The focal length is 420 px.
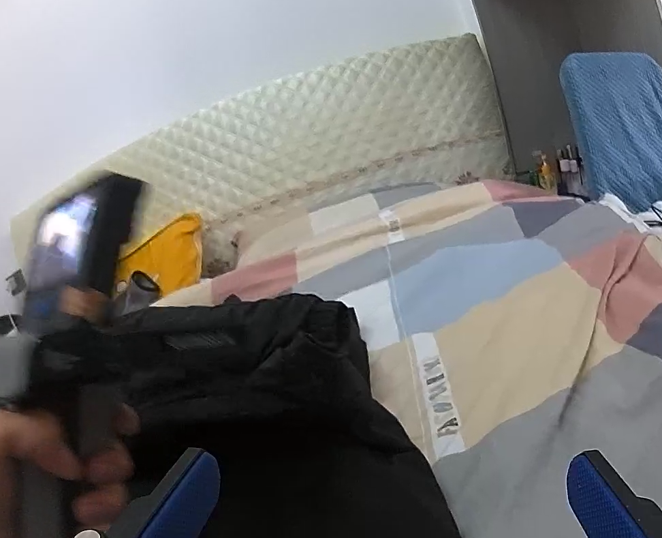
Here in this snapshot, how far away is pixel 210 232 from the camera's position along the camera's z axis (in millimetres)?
1220

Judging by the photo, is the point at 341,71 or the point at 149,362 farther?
the point at 341,71

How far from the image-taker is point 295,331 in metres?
0.351

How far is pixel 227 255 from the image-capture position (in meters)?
1.232

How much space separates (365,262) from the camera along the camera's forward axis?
2.414ft

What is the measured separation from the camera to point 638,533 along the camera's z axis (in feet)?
0.179

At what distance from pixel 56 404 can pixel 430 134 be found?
3.919 ft

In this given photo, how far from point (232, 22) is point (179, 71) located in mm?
225

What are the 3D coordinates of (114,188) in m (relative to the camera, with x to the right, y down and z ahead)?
(-0.105, -0.042, 0.181)

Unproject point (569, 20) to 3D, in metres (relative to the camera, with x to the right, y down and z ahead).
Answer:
(0.750, -0.885, 1.072)

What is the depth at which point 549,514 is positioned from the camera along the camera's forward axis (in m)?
0.198

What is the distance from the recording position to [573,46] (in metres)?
1.100

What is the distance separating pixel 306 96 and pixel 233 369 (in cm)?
99.9

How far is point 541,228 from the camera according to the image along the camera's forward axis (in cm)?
65.1

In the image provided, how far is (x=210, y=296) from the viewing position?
82.0cm

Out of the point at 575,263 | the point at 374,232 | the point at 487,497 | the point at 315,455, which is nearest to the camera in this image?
the point at 487,497

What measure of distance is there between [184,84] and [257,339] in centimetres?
114.6

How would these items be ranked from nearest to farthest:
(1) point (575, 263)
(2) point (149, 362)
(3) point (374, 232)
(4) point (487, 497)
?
1. (4) point (487, 497)
2. (2) point (149, 362)
3. (1) point (575, 263)
4. (3) point (374, 232)

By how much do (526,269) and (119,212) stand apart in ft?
1.679

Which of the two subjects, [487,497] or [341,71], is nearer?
[487,497]

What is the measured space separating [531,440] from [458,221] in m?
0.567

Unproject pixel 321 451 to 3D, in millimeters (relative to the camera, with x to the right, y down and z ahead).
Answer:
(-10, 139, 302)

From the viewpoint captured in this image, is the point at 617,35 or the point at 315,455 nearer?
the point at 315,455
